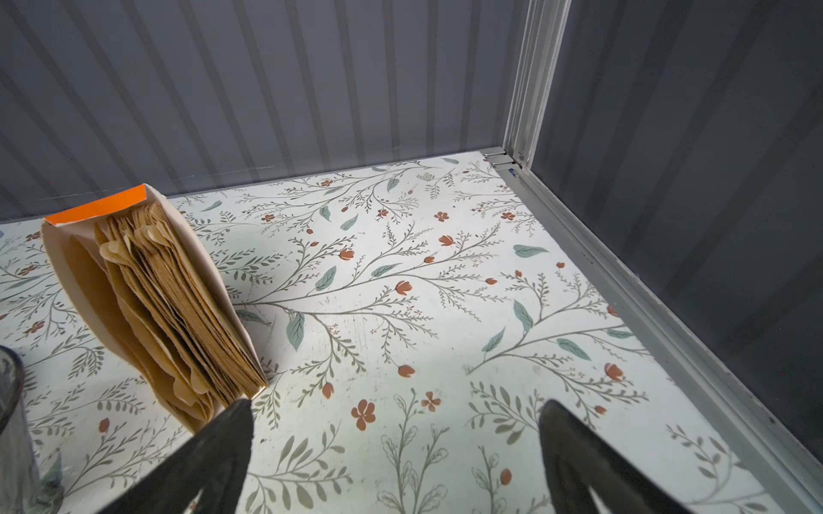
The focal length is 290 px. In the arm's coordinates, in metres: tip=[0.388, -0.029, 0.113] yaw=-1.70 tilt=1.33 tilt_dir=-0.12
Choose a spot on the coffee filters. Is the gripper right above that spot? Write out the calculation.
Coffee filters: pixel (178, 312)
Where the gripper would land: (403, 496)
Error right in the image ≈ -0.133 m
Error up in the image ≈ 0.074 m
Image right, in the arm's axes = (cos(yaw), sin(yaw)) = (cos(-1.70), sin(-1.70)) = (-0.129, -0.992)
Image up, in the arm's axes = (-sin(yaw), cos(yaw)) = (0.992, -0.129)
Move = error right × image right + error up × image up = -0.133 × (-0.129, -0.992) + 0.074 × (0.992, -0.129) = (0.091, 0.122) m
Goal = tip + move = (0.388, -0.029) + (0.091, 0.122) = (0.479, 0.093) m
Length of the move = √(0.091² + 0.122²) = 0.152 m
Lined up (within 0.02 m)? 0.152 ≥ 0.02, so no
